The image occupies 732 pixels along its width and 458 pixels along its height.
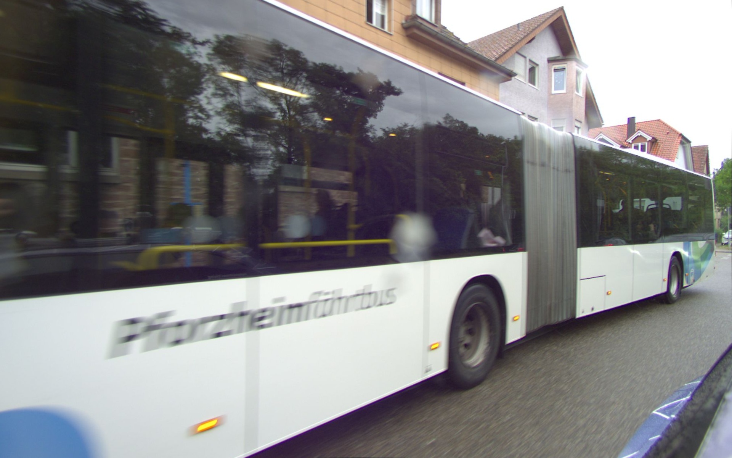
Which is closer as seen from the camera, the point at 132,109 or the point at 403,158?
the point at 132,109

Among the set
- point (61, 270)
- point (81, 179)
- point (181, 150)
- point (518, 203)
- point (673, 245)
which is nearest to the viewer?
point (61, 270)

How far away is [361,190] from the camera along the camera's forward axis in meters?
5.78

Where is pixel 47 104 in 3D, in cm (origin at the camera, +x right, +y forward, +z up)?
(-254, 307, 93)

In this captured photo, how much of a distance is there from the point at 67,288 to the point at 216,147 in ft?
6.29

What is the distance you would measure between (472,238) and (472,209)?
341 mm

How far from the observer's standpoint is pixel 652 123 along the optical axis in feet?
132

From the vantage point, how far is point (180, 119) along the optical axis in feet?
12.0

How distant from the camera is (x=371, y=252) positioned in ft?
16.4

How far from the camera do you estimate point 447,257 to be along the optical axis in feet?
10.4

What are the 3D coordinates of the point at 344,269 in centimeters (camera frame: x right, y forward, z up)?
(-20, 453, -52)

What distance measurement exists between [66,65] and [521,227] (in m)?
4.00

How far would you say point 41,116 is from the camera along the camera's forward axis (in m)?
3.14

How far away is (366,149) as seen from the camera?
17.6 feet

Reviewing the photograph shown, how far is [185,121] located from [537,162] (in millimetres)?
3915

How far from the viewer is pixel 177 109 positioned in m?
3.63

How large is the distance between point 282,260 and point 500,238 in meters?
2.67

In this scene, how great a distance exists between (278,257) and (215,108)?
241 cm

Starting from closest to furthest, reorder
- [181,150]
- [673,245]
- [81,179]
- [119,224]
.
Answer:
[81,179]
[119,224]
[181,150]
[673,245]

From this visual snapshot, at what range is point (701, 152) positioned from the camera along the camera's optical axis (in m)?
49.6

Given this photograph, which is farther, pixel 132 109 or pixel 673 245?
pixel 673 245

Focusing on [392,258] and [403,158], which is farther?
[403,158]

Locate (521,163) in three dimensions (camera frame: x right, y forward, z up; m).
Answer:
(1.79, 4.23, 0.66)
